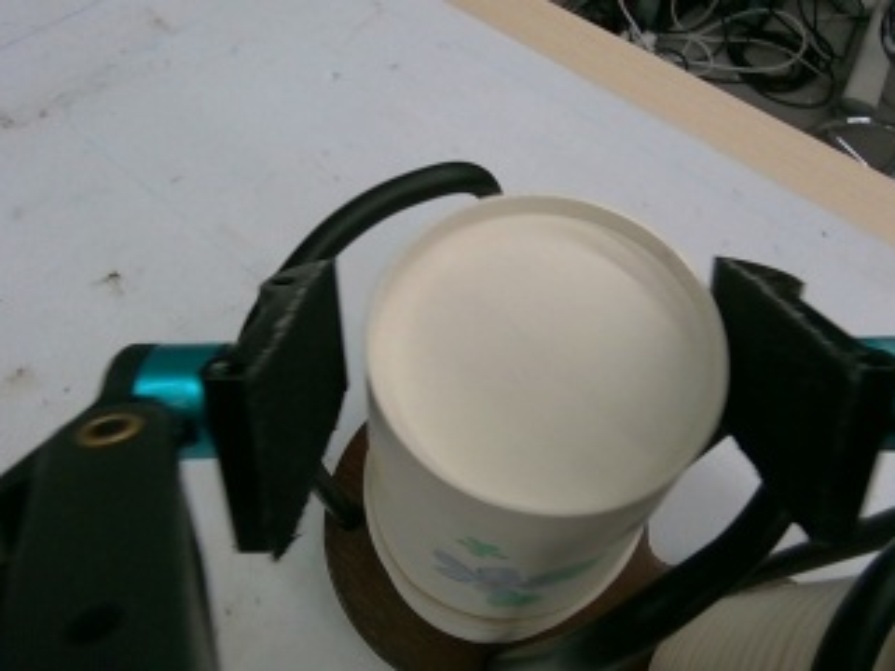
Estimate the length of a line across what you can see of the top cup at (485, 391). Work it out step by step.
Actual span ≈ 5.0 cm
Endpoints: (370, 314), (656, 505)
Apparent span = √((656 - 370)² + (505 - 314)²) = 344 px
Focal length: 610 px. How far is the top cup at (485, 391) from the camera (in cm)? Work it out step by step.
Depth = focal length × actual span / apparent span = 610 × 5.0 / 344 = 8.9 cm
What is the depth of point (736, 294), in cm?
9.8
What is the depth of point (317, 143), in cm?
29.9
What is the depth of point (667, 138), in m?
0.313
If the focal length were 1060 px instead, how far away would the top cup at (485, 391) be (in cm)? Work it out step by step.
Depth = focal length × actual span / apparent span = 1060 × 5.0 / 344 = 15.4 cm
